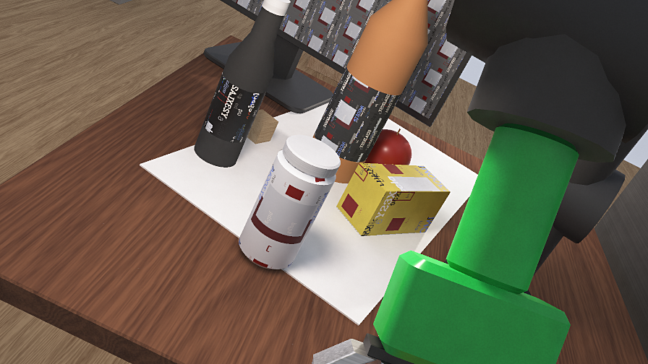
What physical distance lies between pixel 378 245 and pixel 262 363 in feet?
0.992

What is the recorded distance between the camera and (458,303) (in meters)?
0.298

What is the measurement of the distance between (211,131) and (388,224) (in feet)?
0.872

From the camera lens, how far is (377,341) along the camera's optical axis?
32.0 cm

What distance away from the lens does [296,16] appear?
1130 mm

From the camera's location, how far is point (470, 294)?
298 mm

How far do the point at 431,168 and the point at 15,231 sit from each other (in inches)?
29.01

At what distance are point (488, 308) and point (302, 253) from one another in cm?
47.7

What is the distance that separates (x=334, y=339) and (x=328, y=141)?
13.64 inches

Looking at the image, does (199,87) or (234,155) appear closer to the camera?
(234,155)

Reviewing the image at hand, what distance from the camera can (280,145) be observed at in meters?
0.975

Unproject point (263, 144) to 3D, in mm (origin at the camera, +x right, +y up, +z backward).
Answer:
(-90, 57, -956)

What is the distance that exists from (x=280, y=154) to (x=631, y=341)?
616mm

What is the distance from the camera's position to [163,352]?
55.4cm

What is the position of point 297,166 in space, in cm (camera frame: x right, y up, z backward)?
(-2.7, 1.6, -64.6)

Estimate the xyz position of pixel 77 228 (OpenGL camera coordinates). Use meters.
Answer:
(-0.246, -0.046, -0.638)

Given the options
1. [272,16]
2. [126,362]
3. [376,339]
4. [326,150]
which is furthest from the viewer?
[126,362]

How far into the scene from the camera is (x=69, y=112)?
2.411m

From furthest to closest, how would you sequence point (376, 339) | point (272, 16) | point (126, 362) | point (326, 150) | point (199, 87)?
point (126, 362) → point (199, 87) → point (272, 16) → point (326, 150) → point (376, 339)

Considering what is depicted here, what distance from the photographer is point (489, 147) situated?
1.050 ft

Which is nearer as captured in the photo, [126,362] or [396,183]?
[396,183]

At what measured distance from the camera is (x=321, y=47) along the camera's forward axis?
112.7 cm
